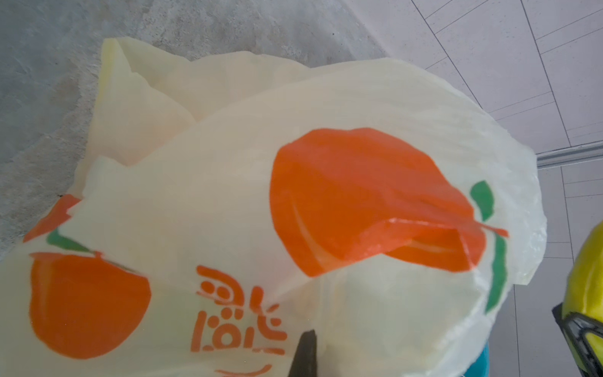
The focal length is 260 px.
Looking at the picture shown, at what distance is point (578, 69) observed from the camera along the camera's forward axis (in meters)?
0.475

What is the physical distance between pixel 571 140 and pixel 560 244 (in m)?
0.266

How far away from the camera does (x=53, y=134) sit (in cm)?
18.5

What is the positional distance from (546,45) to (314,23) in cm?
44.2

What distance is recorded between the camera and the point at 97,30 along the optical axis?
209mm

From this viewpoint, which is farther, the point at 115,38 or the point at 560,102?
the point at 560,102

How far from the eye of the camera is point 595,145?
2.089 feet

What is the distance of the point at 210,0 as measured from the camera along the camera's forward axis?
272 mm

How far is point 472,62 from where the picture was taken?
0.509 m

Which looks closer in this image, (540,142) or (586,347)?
(586,347)

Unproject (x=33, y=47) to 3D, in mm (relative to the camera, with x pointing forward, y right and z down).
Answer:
(186, -183, -91)

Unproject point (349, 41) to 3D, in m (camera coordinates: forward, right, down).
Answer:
(0.416, 0.079, -0.224)

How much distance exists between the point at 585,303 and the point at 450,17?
0.443 metres

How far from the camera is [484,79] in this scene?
1.759 ft

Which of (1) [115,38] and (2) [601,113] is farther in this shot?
(2) [601,113]

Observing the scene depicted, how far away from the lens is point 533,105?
1.871ft

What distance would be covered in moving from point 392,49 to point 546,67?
0.307 m

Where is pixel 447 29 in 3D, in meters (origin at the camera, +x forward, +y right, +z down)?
(0.460, 0.271, -0.275)

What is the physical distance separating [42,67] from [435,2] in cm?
51.9

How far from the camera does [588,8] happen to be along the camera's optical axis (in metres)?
0.388

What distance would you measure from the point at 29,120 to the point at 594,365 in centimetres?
47.7

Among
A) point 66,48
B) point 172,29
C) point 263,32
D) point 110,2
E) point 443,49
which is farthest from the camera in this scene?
point 443,49

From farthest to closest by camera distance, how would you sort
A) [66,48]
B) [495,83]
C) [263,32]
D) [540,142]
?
1. [540,142]
2. [495,83]
3. [263,32]
4. [66,48]
